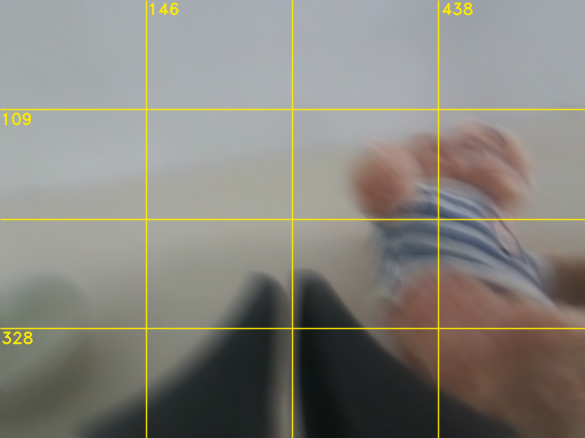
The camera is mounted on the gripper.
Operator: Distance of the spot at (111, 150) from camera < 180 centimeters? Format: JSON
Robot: {"result": true}
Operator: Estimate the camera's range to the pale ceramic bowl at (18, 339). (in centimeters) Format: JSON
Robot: {"result_cm": 43.5}
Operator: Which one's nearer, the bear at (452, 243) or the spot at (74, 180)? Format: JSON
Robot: {"result": "bear at (452, 243)"}
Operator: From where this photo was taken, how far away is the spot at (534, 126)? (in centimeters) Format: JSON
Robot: {"result_cm": 70.2}
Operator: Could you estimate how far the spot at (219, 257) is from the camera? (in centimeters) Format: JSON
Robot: {"result_cm": 53.0}
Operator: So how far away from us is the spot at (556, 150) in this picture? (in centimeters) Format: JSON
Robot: {"result_cm": 62.9}
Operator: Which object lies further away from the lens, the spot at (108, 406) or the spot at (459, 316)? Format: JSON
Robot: {"result": "spot at (108, 406)"}
